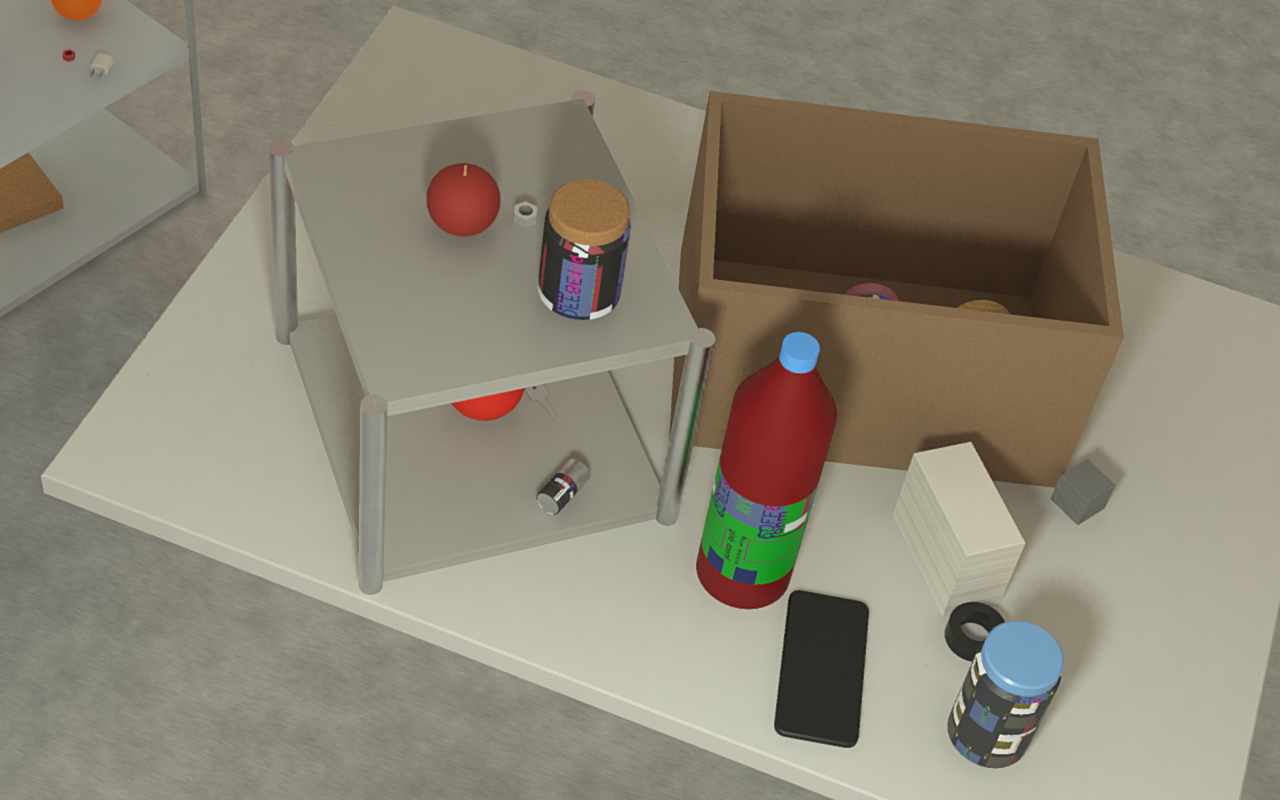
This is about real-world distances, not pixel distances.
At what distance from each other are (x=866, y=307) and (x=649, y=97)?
571mm

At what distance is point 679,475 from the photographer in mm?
1844

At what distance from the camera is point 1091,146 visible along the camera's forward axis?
197.6 cm

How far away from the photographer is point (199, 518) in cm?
184.9

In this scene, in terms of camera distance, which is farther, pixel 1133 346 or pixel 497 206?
pixel 1133 346

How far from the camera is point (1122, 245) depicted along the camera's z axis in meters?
3.325

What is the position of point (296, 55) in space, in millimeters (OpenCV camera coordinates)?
(-570, -571, 3398)

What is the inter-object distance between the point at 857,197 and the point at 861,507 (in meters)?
0.321

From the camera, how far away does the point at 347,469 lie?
188.1 cm

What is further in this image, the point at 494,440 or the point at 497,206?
the point at 494,440

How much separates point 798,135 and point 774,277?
18.5 cm

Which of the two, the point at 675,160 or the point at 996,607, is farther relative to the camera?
the point at 675,160

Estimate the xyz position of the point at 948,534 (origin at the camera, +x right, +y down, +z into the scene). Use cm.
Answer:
(27.5, 12.0, 182.5)

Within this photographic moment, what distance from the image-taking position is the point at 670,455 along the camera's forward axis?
71.98 inches

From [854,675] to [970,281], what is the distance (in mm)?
509

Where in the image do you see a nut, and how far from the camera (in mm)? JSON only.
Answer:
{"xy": [525, 210], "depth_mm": 1785}

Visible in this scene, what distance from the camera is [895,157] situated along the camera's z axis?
2002 mm

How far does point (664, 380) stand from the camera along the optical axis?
201.6 cm
